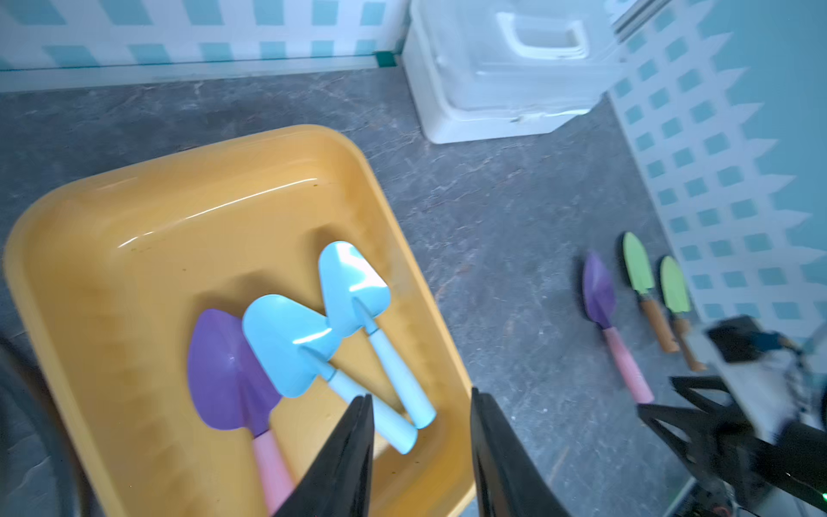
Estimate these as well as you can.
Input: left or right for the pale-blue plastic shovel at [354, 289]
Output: Left
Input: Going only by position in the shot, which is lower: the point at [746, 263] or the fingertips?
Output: The fingertips
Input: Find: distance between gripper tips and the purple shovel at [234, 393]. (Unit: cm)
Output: Approx. 23.7 cm
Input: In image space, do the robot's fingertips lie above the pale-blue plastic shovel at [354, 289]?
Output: No
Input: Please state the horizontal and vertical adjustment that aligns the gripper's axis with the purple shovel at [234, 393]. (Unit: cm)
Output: 16.2 cm left, 13.2 cm down
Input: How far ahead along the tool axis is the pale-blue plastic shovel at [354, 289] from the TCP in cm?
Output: Approx. 19.8 cm
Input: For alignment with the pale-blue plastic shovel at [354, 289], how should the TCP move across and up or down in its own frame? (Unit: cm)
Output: 6.7 cm left, 8.7 cm down
